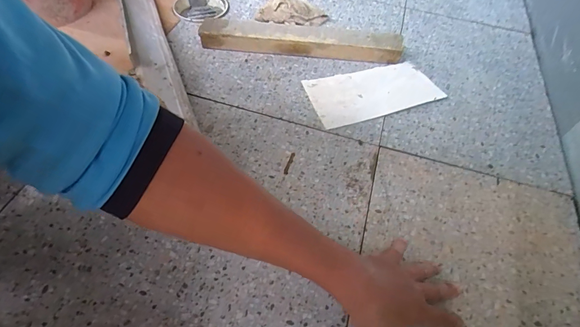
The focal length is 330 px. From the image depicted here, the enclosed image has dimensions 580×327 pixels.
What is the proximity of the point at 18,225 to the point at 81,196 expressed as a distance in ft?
1.03

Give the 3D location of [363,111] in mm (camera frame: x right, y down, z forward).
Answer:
(138, -97, 617)

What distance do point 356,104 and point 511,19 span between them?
605mm

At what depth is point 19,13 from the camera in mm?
188

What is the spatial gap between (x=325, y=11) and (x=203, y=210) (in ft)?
2.33

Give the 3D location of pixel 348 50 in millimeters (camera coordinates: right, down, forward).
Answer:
(123, -236, 692)

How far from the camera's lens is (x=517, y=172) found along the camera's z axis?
0.57 metres

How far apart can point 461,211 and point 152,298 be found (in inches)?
17.90

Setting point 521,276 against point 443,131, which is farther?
point 443,131

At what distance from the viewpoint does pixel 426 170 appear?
553mm

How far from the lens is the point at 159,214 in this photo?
256 mm

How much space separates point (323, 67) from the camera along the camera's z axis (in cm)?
69.0

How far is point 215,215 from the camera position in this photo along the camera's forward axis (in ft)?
0.86

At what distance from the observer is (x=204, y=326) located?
0.39 m

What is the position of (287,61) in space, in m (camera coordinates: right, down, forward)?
(-0.006, -0.214, 0.695)

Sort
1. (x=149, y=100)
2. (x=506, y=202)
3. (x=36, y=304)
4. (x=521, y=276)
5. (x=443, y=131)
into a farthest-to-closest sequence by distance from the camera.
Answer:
(x=443, y=131) > (x=506, y=202) > (x=521, y=276) > (x=36, y=304) > (x=149, y=100)

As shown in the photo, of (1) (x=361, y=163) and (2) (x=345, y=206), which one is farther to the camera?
(1) (x=361, y=163)

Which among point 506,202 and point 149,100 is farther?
point 506,202

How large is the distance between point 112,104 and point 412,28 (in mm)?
797

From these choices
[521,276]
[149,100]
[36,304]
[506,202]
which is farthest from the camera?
[506,202]

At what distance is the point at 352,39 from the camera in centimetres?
70.5

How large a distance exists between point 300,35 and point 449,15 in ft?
1.49

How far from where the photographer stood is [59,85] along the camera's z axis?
195 millimetres
